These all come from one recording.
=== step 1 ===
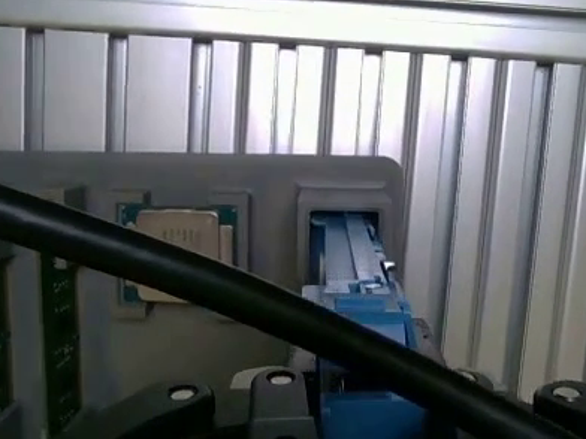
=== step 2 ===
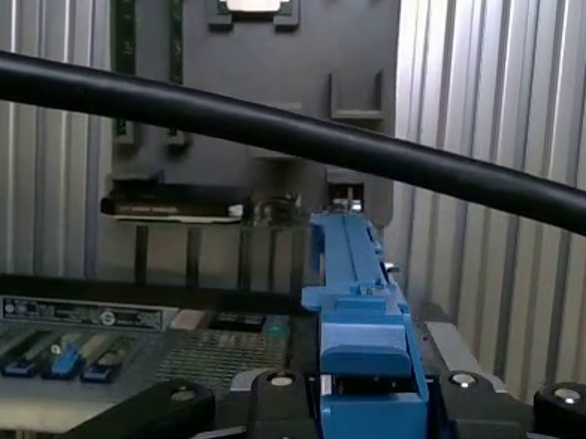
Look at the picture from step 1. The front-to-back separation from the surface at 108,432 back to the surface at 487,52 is 6.9 inches.
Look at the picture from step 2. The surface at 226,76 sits 16.7 inches from the camera.
